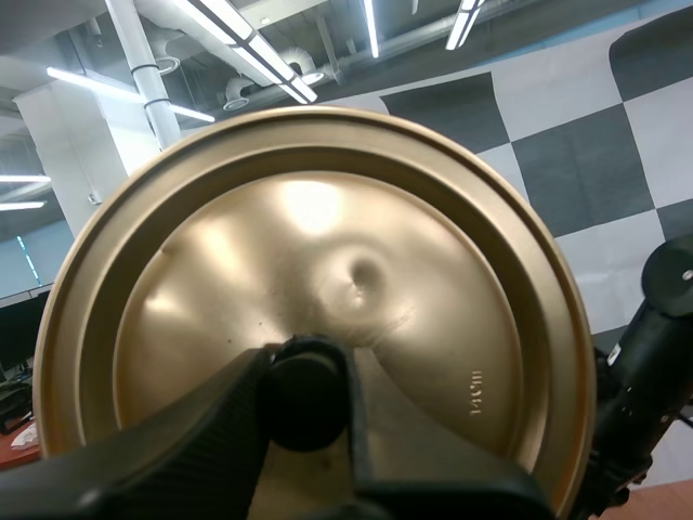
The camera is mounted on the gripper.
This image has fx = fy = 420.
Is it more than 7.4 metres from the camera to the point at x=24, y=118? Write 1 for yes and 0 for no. 0
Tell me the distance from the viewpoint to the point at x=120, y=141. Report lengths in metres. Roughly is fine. 4.0 metres
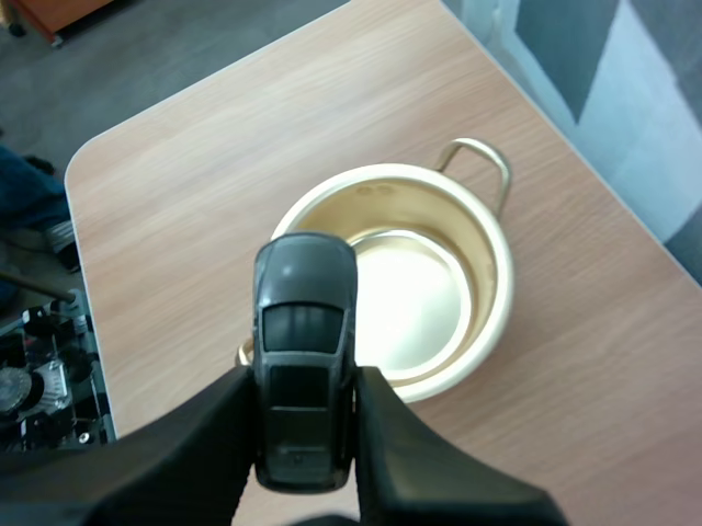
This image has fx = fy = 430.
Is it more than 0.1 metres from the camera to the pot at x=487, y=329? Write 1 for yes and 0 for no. 1
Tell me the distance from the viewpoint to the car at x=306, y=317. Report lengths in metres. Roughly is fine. 0.1 metres
